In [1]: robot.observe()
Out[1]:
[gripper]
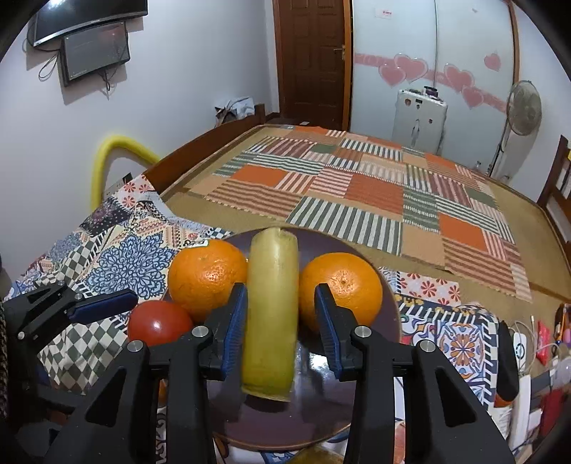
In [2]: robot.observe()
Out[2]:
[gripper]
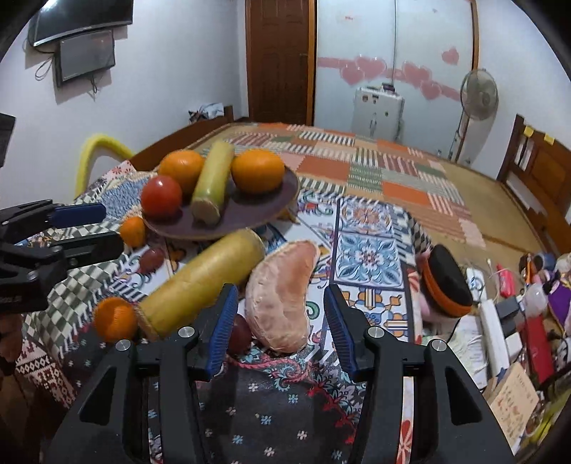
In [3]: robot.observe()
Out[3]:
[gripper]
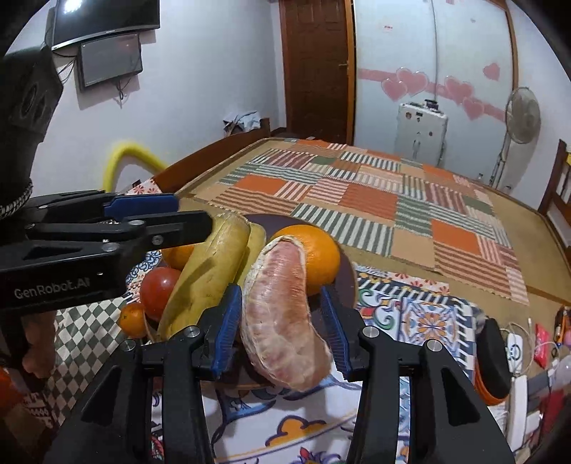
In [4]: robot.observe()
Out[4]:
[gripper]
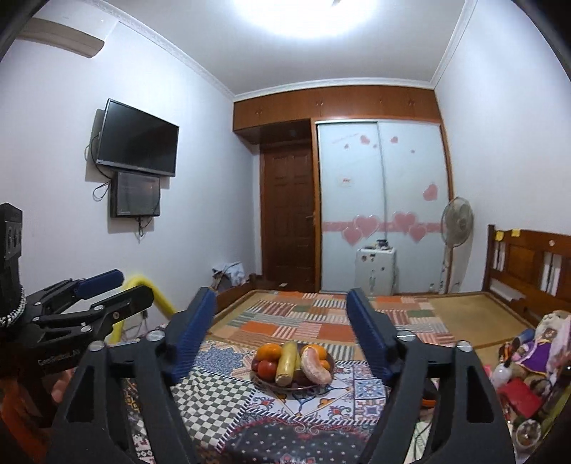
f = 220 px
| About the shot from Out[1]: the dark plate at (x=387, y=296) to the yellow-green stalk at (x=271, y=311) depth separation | 3.4 centimeters |
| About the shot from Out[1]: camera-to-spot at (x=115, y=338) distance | 16.0 centimeters |
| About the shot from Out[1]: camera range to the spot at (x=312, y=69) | 192.5 centimeters |
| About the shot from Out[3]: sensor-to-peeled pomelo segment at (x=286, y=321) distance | 12.2 centimeters |
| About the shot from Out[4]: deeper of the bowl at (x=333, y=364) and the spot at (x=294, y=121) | the spot at (x=294, y=121) |
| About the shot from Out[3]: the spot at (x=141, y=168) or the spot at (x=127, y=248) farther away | the spot at (x=141, y=168) |
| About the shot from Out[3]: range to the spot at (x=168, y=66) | 101.7 centimeters |
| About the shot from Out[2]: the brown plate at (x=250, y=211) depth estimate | 24.1 centimeters |
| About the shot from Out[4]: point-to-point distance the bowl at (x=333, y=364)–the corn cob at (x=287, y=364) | 12.0 centimeters |
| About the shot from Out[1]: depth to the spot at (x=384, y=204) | 58.9 centimeters |
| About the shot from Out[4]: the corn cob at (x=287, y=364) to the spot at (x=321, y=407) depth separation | 7.0 centimeters |
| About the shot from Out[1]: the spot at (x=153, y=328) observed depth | 11.0 centimeters |
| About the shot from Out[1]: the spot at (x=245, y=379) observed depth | 10.6 centimeters |
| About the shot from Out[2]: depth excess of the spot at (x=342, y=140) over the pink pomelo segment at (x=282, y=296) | 86.9 centimeters |
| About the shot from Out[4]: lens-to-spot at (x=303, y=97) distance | 223.4 centimeters |
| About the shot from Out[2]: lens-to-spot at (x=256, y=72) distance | 217.0 centimeters |
